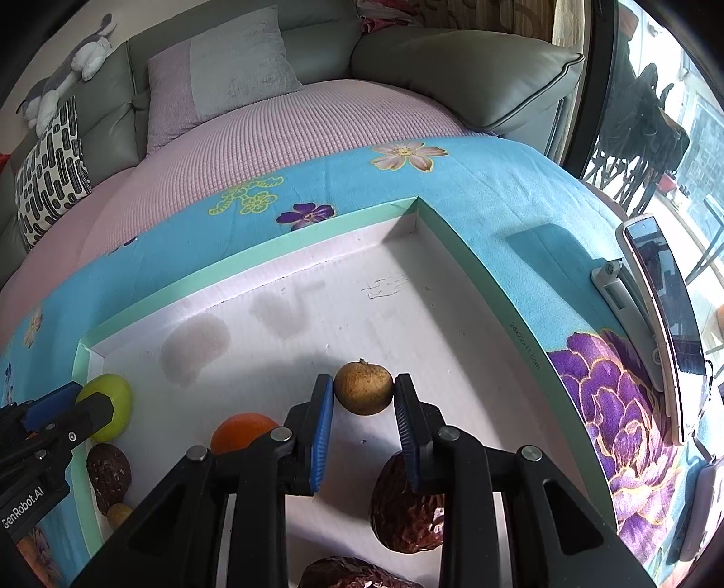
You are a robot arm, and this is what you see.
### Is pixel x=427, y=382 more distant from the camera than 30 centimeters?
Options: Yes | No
No

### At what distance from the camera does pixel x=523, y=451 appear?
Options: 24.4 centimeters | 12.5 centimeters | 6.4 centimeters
6.4 centimeters

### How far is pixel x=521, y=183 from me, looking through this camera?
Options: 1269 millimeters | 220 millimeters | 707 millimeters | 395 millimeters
220 millimeters

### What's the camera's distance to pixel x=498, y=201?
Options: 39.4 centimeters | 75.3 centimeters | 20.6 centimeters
20.6 centimeters

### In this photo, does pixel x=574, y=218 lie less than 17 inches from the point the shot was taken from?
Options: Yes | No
Yes

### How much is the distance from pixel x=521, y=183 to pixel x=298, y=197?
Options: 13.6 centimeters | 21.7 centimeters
21.7 centimeters

